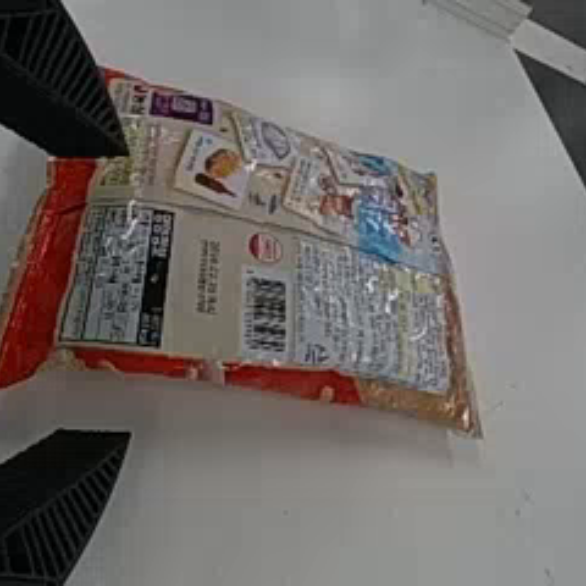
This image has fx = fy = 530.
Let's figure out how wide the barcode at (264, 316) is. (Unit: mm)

roughly 18 millimeters

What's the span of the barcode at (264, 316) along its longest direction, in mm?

roughly 35 millimeters

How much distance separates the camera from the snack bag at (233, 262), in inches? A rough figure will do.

roughly 9 inches

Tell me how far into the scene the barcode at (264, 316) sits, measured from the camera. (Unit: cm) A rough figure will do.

roughly 22 centimeters

